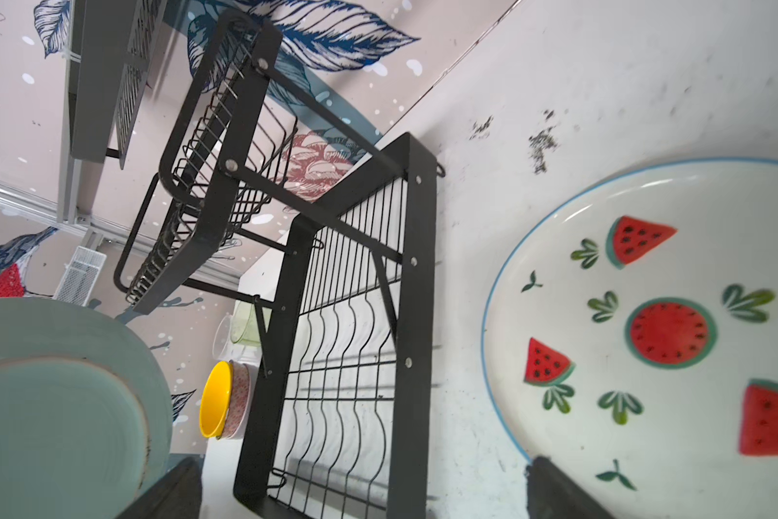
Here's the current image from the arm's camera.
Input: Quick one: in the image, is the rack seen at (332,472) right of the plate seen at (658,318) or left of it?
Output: left
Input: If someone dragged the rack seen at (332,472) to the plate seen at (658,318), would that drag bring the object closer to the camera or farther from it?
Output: closer
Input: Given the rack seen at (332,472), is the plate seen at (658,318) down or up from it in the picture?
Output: up
